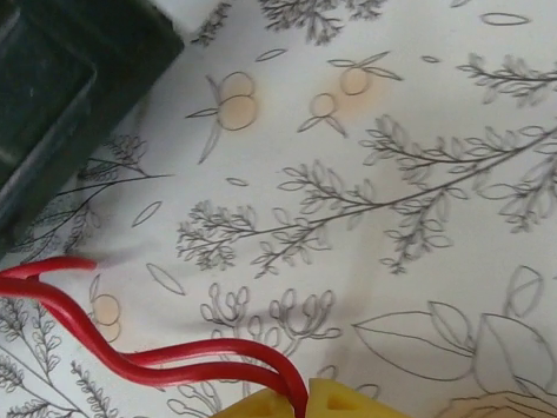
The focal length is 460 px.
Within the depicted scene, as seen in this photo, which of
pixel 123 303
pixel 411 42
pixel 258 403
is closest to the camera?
pixel 258 403

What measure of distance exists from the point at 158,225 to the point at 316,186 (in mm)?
45

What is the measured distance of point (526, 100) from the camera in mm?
93

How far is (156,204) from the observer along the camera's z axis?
12.5 cm

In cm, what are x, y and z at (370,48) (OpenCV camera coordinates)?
(2.1, -3.7, 10.6)

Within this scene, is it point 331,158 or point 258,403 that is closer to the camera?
point 258,403

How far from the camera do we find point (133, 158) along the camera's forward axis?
12.9cm

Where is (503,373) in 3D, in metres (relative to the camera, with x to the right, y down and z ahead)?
(0.046, 0.034, 0.090)

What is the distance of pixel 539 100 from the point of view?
9.2 cm

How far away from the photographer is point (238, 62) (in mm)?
119

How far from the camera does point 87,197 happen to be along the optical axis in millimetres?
134

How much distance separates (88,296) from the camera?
0.131m

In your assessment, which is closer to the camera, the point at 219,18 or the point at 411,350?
the point at 411,350

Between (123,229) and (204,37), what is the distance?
0.056 meters

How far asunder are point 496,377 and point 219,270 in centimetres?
6.8

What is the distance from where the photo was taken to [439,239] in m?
0.097

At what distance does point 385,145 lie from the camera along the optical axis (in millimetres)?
103

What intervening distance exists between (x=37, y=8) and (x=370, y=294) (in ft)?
0.281

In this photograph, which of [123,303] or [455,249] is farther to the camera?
[123,303]

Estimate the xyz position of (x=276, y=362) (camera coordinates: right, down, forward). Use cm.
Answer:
(0.0, 3.1, 9.1)

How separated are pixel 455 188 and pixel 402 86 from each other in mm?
26

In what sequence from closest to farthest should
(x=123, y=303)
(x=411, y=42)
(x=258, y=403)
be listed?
(x=258, y=403) → (x=411, y=42) → (x=123, y=303)

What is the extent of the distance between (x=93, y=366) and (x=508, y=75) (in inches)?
5.05
